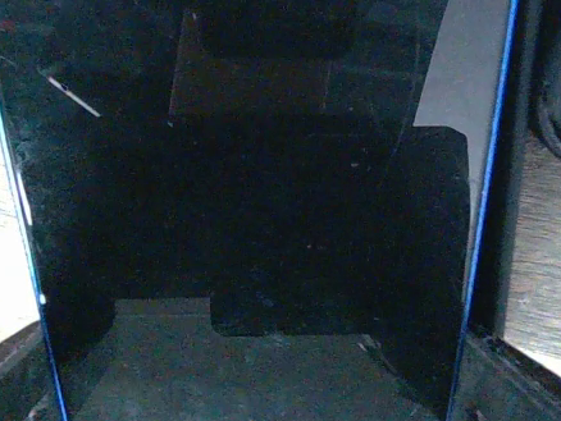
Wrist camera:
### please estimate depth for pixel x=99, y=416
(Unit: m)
About 0.088 meters from the camera.

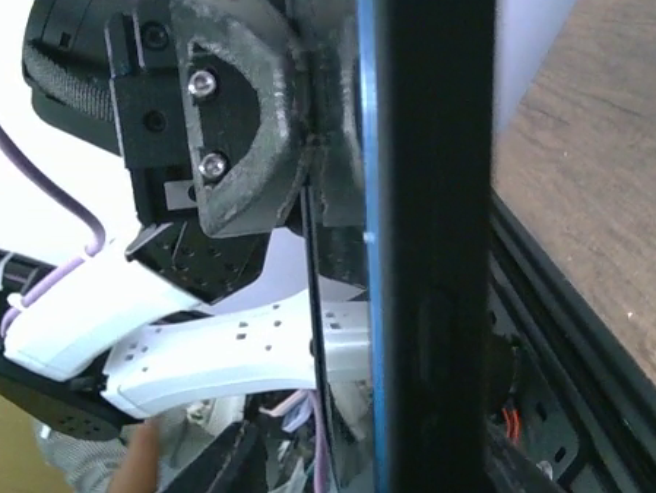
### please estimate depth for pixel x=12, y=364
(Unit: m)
About 0.411 meters from the camera.

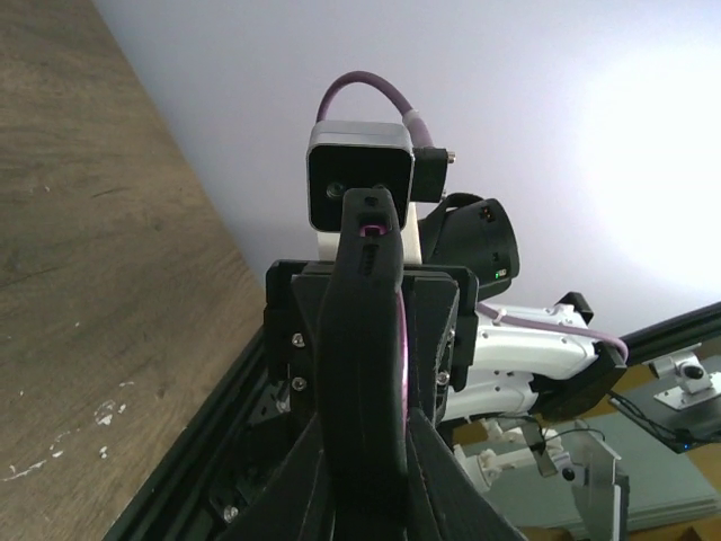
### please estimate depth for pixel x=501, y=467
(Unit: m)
About 1.380 meters from the camera.

